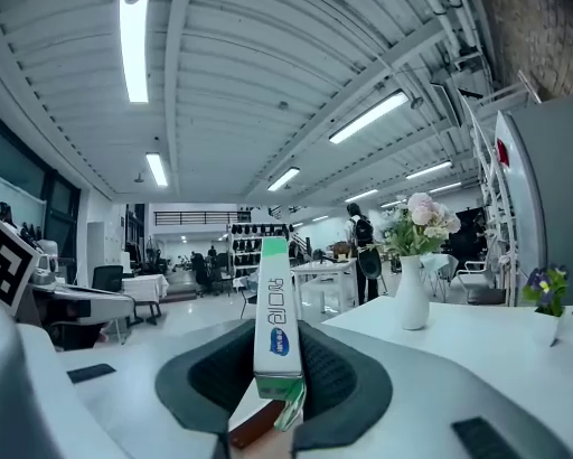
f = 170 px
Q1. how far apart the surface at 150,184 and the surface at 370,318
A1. 4.82 m

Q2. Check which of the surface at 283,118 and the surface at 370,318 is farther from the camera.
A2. the surface at 283,118

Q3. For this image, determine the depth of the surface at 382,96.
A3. 1.82 m

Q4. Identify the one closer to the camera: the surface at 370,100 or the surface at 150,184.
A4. the surface at 370,100

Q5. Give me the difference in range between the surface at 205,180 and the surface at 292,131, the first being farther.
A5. 1.27 m

